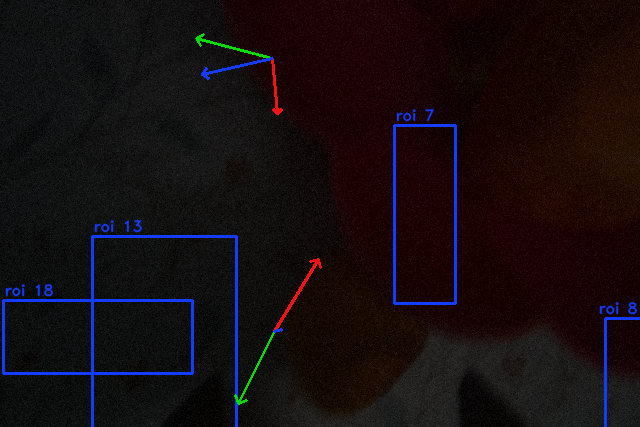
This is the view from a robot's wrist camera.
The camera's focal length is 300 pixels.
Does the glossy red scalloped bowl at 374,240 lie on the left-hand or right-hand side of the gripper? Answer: Right.
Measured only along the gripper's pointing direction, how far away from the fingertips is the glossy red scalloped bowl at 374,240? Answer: 0.018 meters.
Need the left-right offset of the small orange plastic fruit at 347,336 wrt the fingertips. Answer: Right 0.003 meters.
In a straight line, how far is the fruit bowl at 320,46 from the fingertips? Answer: 0.114 meters.
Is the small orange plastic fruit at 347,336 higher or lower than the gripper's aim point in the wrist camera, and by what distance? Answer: Up 0.019 meters.
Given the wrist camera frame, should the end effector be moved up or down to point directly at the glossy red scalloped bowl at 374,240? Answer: Up.
